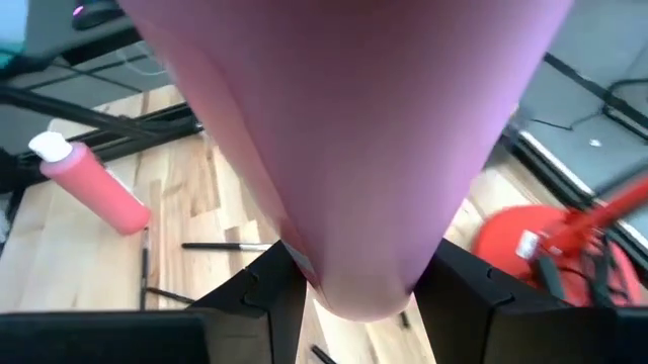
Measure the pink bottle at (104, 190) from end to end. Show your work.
True span ≈ 16.6 cm
Edges: (35, 136), (147, 223)
Span in the image = sqrt((147 - 35)^2 + (223 - 136)^2) = 142 px
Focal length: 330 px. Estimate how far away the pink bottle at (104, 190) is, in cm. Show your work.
Distance from the camera = focal length * true span / span in the image = 330 * 16.6 / 142 = 38.6 cm
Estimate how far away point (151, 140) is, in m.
0.554
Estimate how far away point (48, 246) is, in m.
0.461
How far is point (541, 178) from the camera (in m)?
0.417
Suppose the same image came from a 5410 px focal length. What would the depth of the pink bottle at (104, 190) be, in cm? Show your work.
Distance from the camera = focal length * true span / span in the image = 5410 * 16.6 / 142 = 632.4 cm
